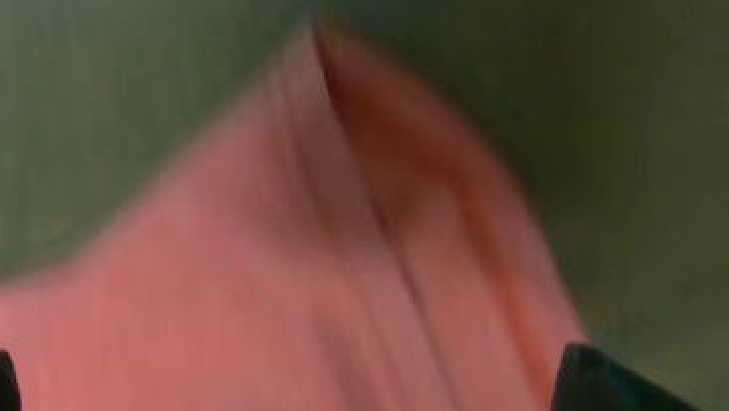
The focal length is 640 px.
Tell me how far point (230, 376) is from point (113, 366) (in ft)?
0.12

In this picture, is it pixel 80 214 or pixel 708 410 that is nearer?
pixel 708 410

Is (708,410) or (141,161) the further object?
(141,161)

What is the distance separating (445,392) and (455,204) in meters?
0.05

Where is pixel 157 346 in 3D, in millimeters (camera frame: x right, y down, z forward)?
(-62, 42, 187)

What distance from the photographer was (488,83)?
190 mm

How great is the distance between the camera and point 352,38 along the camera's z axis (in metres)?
0.20

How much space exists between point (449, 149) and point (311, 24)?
0.189ft

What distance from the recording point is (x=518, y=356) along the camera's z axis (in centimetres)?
17.9

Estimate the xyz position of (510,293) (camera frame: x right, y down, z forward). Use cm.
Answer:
(3.9, 2.3, 18.2)

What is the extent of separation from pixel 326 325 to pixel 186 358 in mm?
43

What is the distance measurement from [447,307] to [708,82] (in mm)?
94

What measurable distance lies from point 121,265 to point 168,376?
3.6cm

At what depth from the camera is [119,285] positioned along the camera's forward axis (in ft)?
0.62

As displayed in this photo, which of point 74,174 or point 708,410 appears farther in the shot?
point 74,174

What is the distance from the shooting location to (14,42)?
20.5cm

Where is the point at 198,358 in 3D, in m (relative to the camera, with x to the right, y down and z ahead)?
(-0.049, 0.045, 0.186)

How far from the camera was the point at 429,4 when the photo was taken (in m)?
0.19

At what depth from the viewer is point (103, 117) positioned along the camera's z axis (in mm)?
198

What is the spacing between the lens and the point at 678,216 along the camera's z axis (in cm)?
18.1

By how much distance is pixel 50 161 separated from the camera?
198 mm
